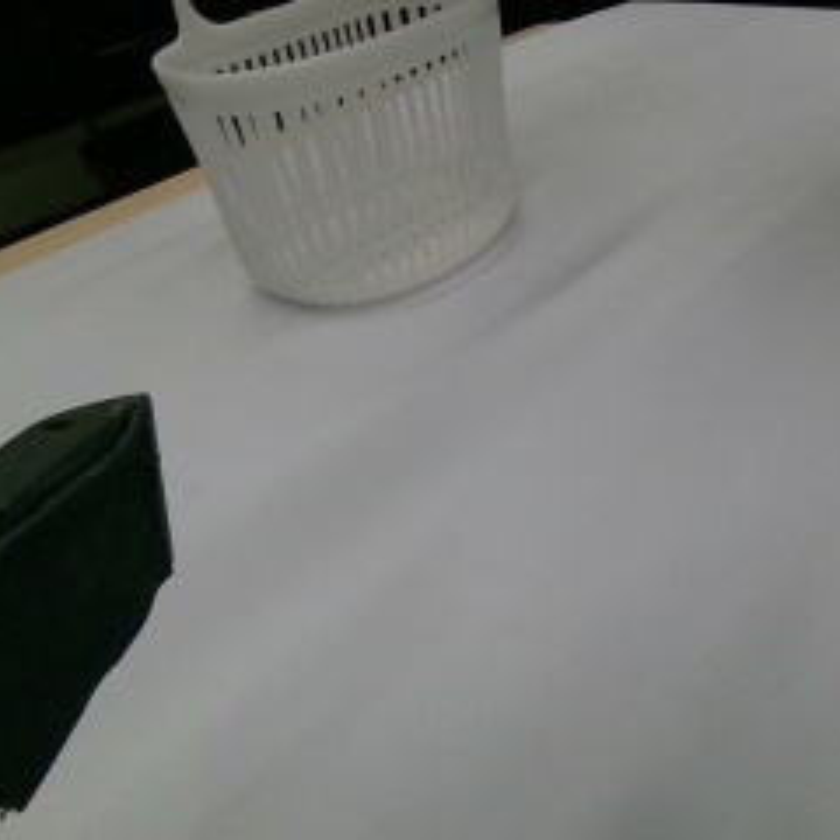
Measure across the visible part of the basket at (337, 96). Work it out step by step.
Actual size ≈ 12.0 cm
Edges: (197, 152), (509, 152)
Apparent size = 509 − 197 = 312 px
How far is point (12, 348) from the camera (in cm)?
31.8
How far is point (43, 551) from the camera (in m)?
0.068
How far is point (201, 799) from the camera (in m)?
0.157
